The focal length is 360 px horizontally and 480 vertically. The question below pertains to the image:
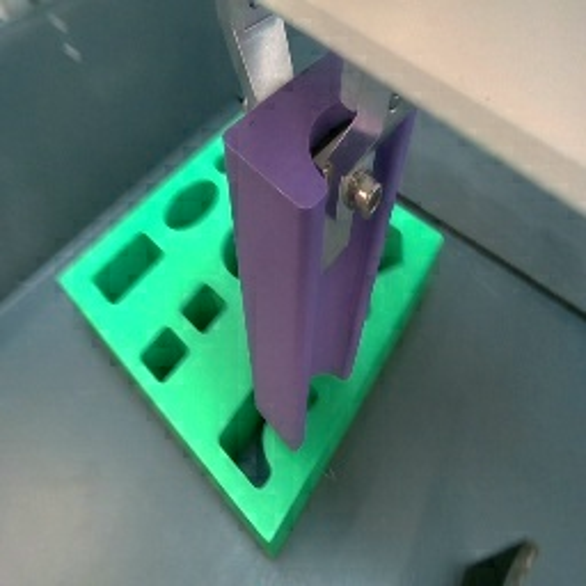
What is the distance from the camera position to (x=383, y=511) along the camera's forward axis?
0.252 meters

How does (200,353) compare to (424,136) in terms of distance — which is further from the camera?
(424,136)

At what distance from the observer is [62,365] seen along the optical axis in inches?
12.12

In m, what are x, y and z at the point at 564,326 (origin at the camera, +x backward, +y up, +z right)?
(-0.320, -0.023, 0.252)

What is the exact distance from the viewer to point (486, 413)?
28.4 cm

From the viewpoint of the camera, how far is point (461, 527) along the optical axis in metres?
0.247

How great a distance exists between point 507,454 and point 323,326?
0.186 m

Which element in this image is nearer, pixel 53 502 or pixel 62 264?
pixel 53 502

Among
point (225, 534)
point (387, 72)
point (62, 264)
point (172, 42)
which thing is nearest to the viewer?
point (387, 72)

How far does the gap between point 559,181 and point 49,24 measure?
0.395 metres

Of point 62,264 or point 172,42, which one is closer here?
point 62,264

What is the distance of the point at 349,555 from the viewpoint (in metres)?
0.240

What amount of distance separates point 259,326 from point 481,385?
227mm

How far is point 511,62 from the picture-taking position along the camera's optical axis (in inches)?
2.41

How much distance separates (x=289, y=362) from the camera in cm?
15.6

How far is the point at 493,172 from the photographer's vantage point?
1.128 ft

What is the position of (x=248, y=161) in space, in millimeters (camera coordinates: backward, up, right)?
(-108, 30, -11)

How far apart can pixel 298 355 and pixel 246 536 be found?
0.484ft

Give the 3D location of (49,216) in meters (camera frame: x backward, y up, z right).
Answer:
(-0.347, 0.057, -0.233)

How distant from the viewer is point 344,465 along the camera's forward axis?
0.877 feet

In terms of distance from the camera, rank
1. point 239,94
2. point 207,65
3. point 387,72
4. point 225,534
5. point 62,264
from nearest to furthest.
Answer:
point 387,72, point 225,534, point 62,264, point 207,65, point 239,94

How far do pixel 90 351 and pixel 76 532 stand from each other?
0.369 feet

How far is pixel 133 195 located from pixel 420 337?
0.324m
